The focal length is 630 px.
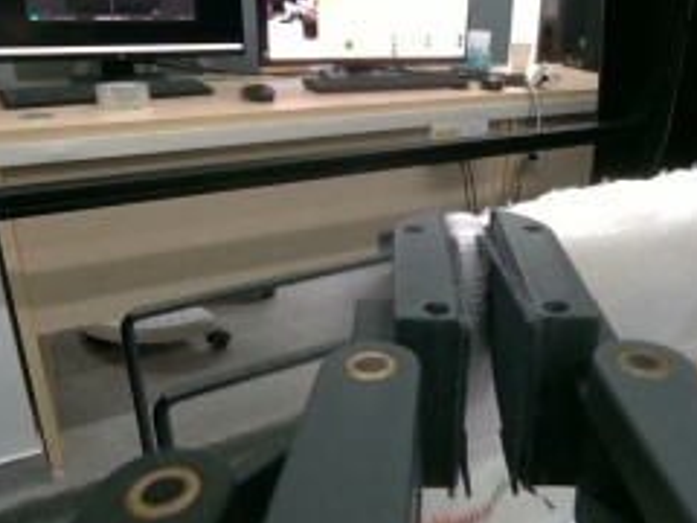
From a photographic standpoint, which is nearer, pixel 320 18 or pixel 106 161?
pixel 106 161

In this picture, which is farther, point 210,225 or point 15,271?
point 210,225

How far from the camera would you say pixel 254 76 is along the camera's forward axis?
5.716ft

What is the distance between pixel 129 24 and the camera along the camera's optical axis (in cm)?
152.9

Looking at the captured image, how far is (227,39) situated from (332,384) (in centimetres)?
170.8

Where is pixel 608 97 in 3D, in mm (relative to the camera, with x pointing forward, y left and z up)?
(1402, -605, 381)

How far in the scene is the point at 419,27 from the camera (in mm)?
1765

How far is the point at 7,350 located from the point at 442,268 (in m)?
1.368

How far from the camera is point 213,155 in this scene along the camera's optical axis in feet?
4.286

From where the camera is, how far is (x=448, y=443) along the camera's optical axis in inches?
3.26

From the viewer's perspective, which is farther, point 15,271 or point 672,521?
point 15,271

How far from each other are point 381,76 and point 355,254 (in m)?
0.505

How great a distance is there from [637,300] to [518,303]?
2.40 inches

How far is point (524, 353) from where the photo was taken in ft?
0.260

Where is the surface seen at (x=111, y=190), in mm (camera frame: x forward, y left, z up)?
(945, 342, 105)

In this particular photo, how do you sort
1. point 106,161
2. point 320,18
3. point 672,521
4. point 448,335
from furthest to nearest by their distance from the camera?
1. point 320,18
2. point 106,161
3. point 448,335
4. point 672,521

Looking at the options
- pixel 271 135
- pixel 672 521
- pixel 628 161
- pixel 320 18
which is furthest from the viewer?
pixel 320 18

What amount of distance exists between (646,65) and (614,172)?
259mm

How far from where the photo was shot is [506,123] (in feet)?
5.293

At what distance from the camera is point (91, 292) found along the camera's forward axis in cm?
134.1

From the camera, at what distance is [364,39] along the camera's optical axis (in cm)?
173.0

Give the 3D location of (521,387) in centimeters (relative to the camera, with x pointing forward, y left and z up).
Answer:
(8.0, -2.2, -1.6)

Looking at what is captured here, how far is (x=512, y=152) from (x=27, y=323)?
1021 millimetres
